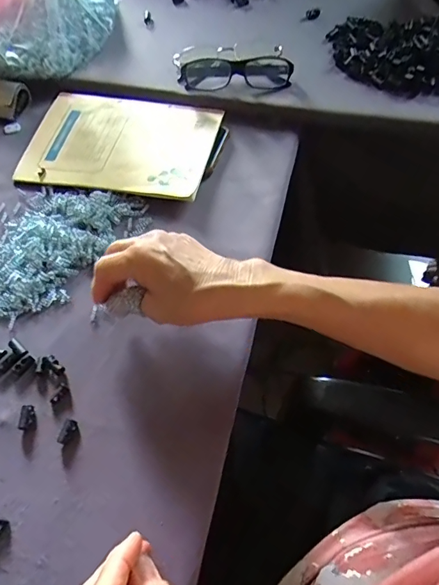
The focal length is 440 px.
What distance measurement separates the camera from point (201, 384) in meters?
0.352

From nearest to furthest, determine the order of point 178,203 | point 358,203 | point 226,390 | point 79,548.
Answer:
point 79,548
point 226,390
point 178,203
point 358,203

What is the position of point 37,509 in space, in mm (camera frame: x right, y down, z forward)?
(-128, 152, 309)

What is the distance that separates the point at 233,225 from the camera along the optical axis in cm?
45.1

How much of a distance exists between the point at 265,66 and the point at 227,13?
18.1 cm

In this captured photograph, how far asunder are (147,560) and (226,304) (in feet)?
0.554

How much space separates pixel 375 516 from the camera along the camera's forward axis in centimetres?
35.9

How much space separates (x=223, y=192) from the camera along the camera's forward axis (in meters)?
0.473

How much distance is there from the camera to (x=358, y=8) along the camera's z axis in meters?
1.061

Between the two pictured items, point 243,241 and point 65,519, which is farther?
point 243,241

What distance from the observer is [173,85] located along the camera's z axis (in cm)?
54.4

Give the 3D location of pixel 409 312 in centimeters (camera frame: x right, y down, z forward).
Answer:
(13.5, 1.4, 31.4)

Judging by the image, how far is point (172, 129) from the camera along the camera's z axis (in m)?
0.518

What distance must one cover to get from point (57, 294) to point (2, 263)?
0.065m

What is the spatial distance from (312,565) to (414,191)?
1.474 feet

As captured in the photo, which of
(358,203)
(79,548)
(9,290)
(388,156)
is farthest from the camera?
(358,203)

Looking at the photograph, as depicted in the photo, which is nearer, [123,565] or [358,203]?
[123,565]

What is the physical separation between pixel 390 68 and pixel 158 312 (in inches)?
16.50

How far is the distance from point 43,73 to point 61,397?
1.385 feet

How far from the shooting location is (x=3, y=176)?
19.41 inches

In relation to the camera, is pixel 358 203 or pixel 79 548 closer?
pixel 79 548

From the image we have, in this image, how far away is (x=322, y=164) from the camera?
0.572 meters

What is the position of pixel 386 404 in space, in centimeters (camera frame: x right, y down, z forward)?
(14.2, 9.5, 37.4)
